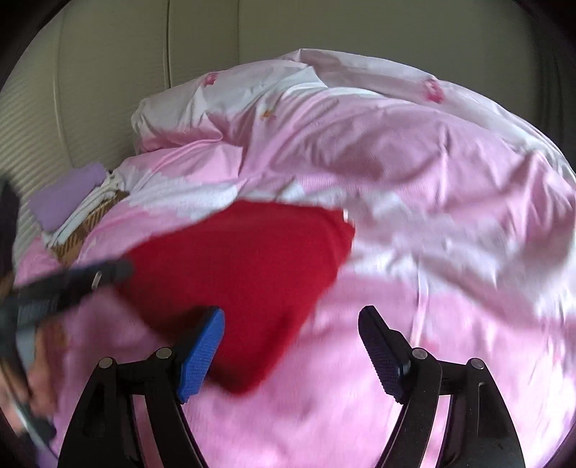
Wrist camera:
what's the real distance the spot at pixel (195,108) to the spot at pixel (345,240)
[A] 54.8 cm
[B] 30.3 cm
A
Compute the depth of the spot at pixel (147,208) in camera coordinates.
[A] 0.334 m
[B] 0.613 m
A
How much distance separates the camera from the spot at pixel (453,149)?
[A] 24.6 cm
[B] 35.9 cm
A
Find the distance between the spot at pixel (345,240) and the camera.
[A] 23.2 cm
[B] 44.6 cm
A
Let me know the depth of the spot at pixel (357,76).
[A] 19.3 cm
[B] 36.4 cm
B
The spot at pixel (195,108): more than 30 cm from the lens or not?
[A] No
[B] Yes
B
